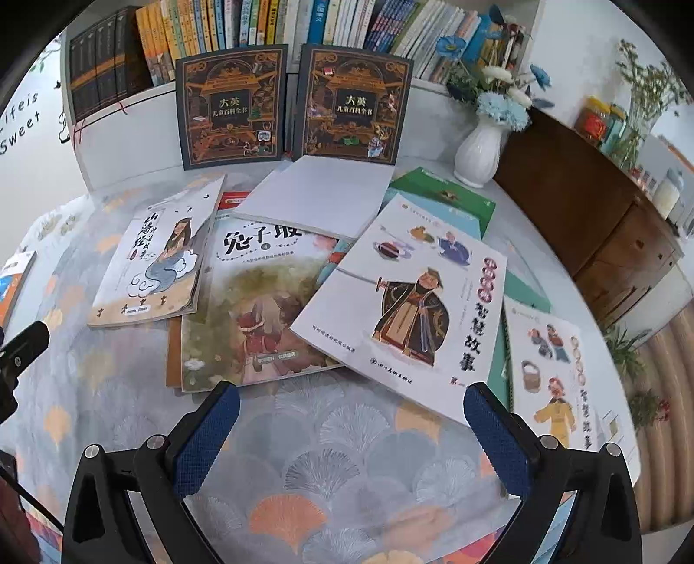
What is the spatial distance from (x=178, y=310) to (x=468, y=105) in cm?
63.7

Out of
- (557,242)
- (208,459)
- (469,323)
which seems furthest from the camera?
(557,242)

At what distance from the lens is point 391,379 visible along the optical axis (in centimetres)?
19.5

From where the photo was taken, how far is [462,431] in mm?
203

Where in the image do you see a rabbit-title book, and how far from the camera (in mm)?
[256,303], 231 mm

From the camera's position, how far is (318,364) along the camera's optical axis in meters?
0.21

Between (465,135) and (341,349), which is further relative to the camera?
(465,135)

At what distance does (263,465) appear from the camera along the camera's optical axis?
0.17 metres

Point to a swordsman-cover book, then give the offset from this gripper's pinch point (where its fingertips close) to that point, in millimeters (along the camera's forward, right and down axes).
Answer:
[412,303], offset (105, 55, -40)

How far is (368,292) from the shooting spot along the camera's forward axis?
23.2cm

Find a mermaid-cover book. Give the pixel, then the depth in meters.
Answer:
[155, 260], 0.248 meters

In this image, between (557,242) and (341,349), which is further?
(557,242)

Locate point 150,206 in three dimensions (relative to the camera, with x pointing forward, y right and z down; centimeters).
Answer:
(31.4, -31.6, -16.0)

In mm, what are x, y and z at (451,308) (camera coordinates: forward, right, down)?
(239, 95, 1)

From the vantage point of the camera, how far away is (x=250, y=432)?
0.18m

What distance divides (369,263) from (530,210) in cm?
46.5

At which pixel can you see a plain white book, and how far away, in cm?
[321, 195], 31.9 cm

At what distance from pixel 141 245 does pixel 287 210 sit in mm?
204

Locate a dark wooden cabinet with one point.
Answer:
[607,226]

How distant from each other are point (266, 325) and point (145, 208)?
320mm

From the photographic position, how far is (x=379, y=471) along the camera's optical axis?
17.9 centimetres

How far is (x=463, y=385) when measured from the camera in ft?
0.66
